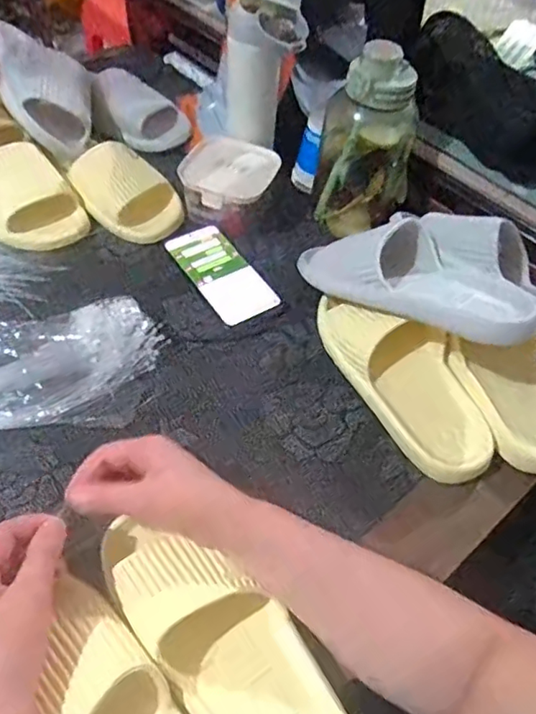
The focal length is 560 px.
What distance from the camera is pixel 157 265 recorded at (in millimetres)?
664

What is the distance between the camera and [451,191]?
0.685 metres

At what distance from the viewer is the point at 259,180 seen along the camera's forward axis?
0.706 meters

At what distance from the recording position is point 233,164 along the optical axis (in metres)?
0.693

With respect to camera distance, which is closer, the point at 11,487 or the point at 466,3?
the point at 11,487

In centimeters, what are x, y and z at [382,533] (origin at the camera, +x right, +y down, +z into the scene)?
(10.0, 15.4, 49.2)

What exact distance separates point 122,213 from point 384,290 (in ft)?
1.115

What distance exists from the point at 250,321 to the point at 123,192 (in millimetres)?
237

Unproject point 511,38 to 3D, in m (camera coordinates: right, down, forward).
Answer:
(0.384, -0.504, 0.891)

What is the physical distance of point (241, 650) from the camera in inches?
15.97

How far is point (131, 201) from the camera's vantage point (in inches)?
27.45

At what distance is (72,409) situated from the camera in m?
0.530

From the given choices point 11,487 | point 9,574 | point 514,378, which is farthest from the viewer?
point 514,378

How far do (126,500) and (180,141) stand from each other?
23.18 inches

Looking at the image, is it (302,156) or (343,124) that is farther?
(302,156)

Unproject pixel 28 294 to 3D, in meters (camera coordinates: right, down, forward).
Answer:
(-0.265, -0.069, 0.623)

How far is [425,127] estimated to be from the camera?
0.716m

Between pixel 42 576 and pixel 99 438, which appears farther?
pixel 99 438

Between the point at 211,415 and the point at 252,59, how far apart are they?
1.356 ft

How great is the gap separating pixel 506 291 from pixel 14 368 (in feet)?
1.604

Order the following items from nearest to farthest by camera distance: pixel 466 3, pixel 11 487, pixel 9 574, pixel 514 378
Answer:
1. pixel 9 574
2. pixel 11 487
3. pixel 514 378
4. pixel 466 3

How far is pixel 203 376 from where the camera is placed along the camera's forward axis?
1.876 ft

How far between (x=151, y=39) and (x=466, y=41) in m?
0.564
